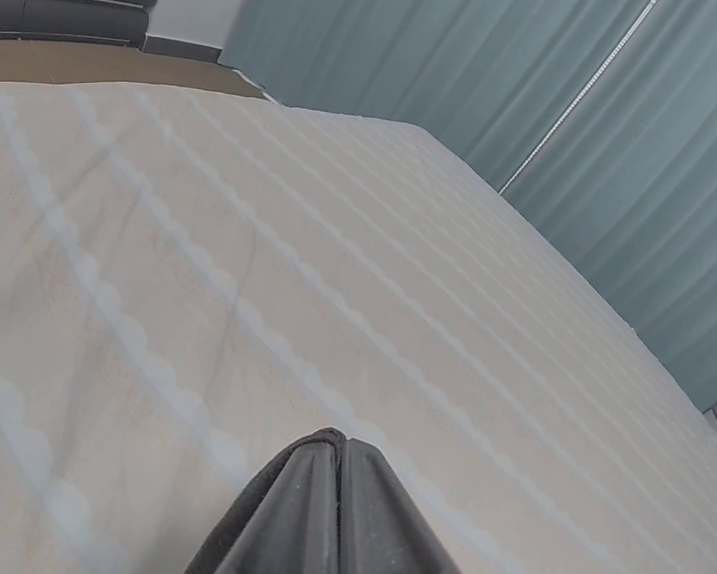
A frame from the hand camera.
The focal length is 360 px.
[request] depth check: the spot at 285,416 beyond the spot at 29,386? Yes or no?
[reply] yes
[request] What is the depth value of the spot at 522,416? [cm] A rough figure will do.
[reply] 34 cm
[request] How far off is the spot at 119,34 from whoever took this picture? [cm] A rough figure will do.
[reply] 125 cm
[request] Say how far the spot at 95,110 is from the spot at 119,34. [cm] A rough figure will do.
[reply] 163 cm
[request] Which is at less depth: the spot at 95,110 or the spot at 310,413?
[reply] the spot at 310,413
